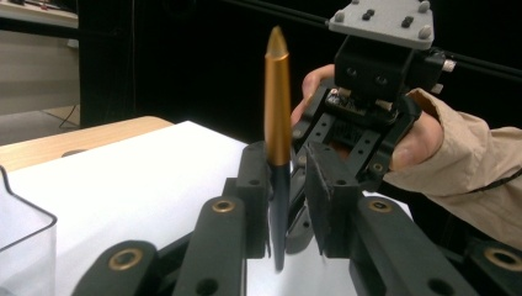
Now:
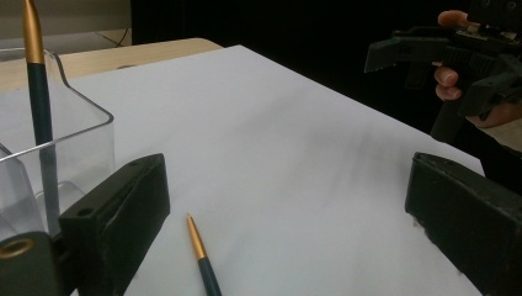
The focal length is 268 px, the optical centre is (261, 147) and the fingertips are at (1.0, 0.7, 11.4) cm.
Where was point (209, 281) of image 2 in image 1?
out of view
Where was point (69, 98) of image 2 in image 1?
[10, 204]
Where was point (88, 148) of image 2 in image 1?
[27, 253]
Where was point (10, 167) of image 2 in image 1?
out of view
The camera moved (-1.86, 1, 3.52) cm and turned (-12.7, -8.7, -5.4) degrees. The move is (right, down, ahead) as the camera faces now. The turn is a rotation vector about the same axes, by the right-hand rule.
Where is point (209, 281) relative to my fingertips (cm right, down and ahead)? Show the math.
In image 1: out of view, so can't triangulate
Estimated depth ≈ 16.7 cm
Right of the camera = (x − centre x) × depth ÷ focal length = (209 − 261) × 16.7 ÷ 268 = -3.2 cm
Down from the camera = (y − centre y) × depth ÷ focal length = (281 − 147) × 16.7 ÷ 268 = 8.3 cm
Offset = (right, down, depth) − fingertips = (-3.2, 8.3, 16.7) − (1.0, 0.7, 11.4) = (-4.2, 7.6, 5.3) cm
Between the fingers? no
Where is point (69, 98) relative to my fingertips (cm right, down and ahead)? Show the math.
In image 1: (10, 204)
Lens distortion: small
With the camera's turn undone = (10, 204) rotated by (12.7, 8.7, 5.4) degrees = (79, 122)
Disparity in y = 122 − 98 = 24 px
Pixels from centre = 122 − 147 = -25 px
Depth = (focal length × move down − pixels from centre × move ahead) ÷ disparity = (268 × 1 − (-25) × 3.52) ÷ 24 = (268 − (-88)) ÷ 24 = 356 ÷ 24 = 14.8 cm
Right of the camera = (x − centre x) × depth ÷ focal length = (69 − 261) × 14.8 ÷ 268 = -10.6 cm
Down from the camera = (y − centre y) × depth ÷ focal length = (98 − 147) × 14.8 ÷ 268 = -2.7 cm
Offset = (right, down, depth) − fingertips = (-10.6, -2.7, 14.8) − (1.0, 0.7, 11.4) = (-11.6, -3.4, 3.4) cm
Between the fingers? no
